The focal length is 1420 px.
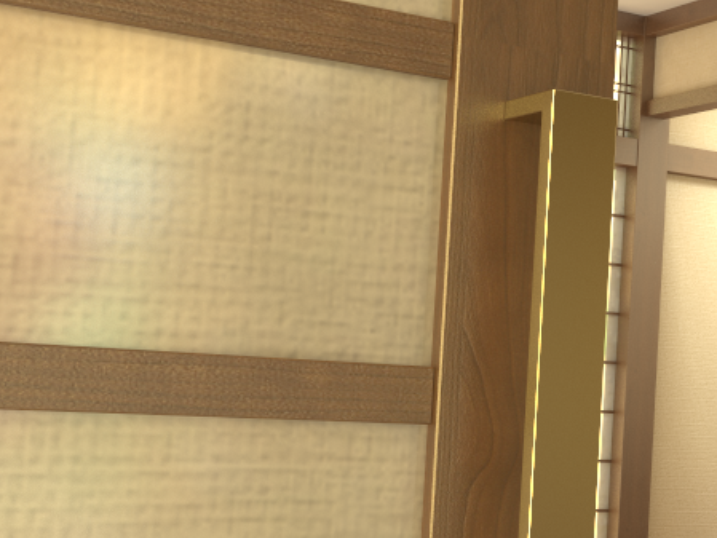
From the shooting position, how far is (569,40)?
30.2 inches

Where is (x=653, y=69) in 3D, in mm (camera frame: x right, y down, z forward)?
(1507, -1018, 7183)

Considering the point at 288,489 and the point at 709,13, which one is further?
the point at 709,13

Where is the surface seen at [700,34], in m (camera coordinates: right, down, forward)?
(1.67, -1.15, 6.88)

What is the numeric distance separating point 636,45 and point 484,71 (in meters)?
6.70

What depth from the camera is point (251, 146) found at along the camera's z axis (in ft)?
2.29

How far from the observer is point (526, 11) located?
0.76 meters

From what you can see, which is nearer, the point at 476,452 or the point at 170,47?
the point at 170,47

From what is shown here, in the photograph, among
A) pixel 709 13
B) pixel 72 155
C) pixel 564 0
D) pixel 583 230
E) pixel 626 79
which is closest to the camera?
pixel 72 155

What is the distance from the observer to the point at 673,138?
7319mm

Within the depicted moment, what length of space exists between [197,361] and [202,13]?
0.54 feet

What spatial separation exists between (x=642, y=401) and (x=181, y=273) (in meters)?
6.62

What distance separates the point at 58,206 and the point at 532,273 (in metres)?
0.25

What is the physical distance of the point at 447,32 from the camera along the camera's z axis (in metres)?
0.74

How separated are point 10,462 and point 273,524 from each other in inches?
5.2

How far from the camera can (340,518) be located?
2.33 ft

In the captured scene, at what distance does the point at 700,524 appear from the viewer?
7.32 metres

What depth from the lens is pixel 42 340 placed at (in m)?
0.65

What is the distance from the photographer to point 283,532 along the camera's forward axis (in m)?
0.70

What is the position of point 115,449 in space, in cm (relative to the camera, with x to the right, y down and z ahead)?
(-11, 8, 66)

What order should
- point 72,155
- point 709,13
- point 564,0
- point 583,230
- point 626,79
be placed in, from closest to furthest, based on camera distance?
point 72,155
point 583,230
point 564,0
point 709,13
point 626,79

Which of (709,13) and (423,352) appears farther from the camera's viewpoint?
(709,13)

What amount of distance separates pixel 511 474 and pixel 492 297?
94mm
